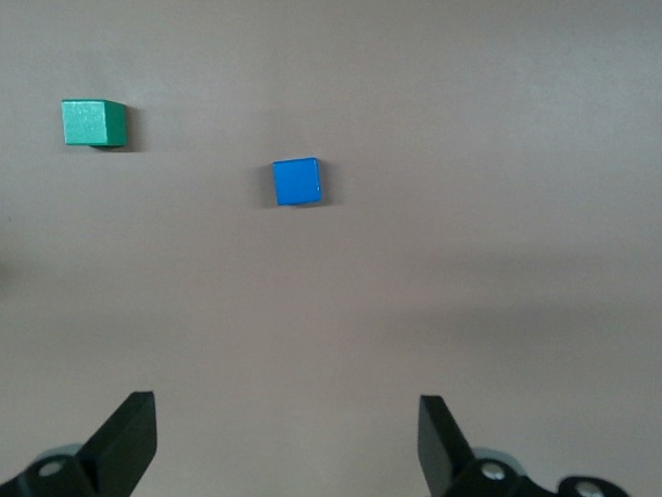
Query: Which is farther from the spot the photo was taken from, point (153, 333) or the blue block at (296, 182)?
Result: point (153, 333)
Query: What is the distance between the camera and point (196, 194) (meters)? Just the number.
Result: 0.555
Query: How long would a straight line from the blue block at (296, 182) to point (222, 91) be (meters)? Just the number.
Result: 0.150
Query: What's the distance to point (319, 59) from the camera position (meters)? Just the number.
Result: 0.526
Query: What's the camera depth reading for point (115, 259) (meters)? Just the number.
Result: 0.569
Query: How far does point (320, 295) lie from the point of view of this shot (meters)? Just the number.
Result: 0.582
